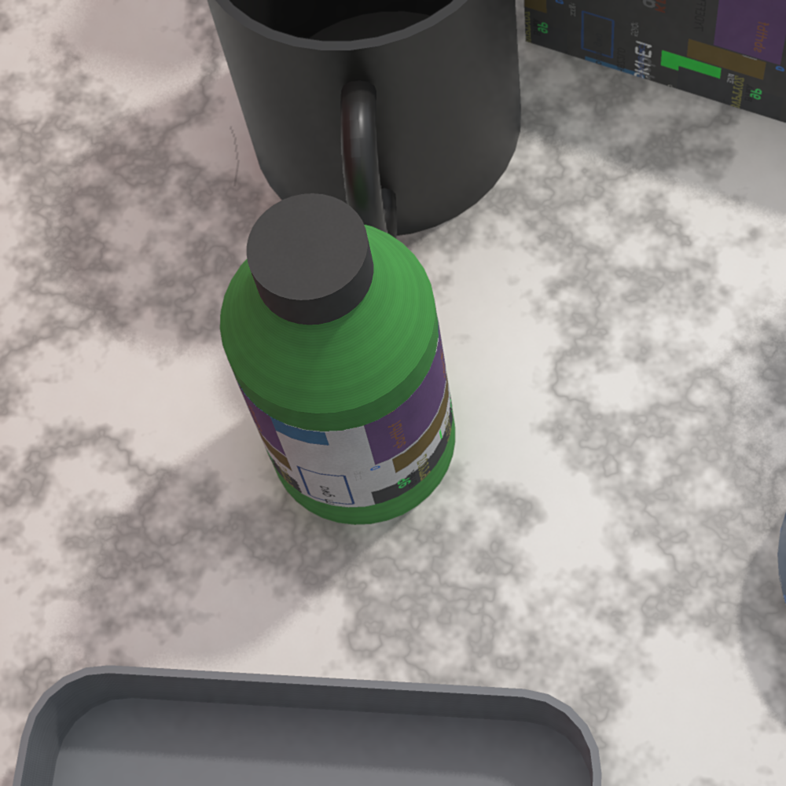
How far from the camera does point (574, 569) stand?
0.485m

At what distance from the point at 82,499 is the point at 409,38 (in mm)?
174

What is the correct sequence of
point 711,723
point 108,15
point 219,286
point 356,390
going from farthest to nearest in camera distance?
point 108,15 > point 219,286 > point 711,723 > point 356,390

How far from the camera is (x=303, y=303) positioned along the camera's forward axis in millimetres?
399

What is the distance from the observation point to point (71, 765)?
0.472 meters

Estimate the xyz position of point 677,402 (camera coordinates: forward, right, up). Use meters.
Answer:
(0.504, 0.087, -0.003)

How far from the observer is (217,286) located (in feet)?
1.765

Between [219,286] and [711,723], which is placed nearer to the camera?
[711,723]

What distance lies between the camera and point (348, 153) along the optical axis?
455mm

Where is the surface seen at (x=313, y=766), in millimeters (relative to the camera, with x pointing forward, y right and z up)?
(465, -22, -105)

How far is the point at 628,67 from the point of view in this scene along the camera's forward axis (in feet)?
1.814

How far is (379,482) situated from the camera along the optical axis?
0.470 meters

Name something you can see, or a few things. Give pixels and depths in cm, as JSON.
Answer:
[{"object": "bottle", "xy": [340, 361], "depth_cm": 41.7}]

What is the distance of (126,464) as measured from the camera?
514 mm

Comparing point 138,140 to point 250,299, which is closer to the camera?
point 250,299

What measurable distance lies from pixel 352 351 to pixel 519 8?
0.676ft

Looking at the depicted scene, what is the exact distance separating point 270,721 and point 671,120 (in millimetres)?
236
